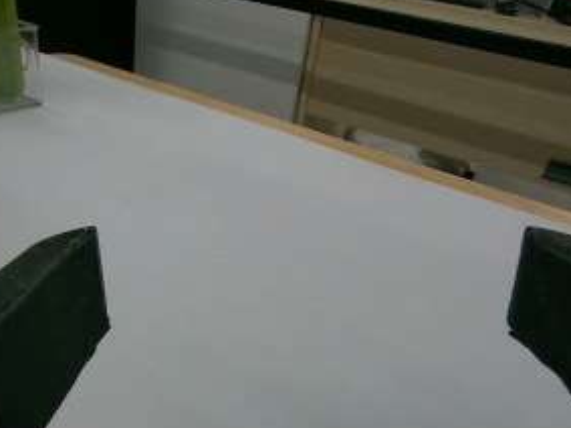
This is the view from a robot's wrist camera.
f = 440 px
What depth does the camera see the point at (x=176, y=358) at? Along the camera's viewing axis, the point at (x=176, y=358) is 192 mm out.
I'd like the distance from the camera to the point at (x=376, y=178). From where the picture was taken, the point at (x=376, y=178) is about 396 mm away.
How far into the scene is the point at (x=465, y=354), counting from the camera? The camera is separated from the point at (x=465, y=354) by 223 mm.
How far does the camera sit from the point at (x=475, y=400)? The camera sees the point at (x=475, y=400) at a depth of 199 mm.
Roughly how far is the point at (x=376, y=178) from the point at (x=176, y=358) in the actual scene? The real-world distance between the point at (x=376, y=178) and the point at (x=176, y=358) is approximately 260 mm.
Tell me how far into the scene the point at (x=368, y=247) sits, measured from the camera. The distance from the camera to the point at (x=368, y=247) is 296 mm.
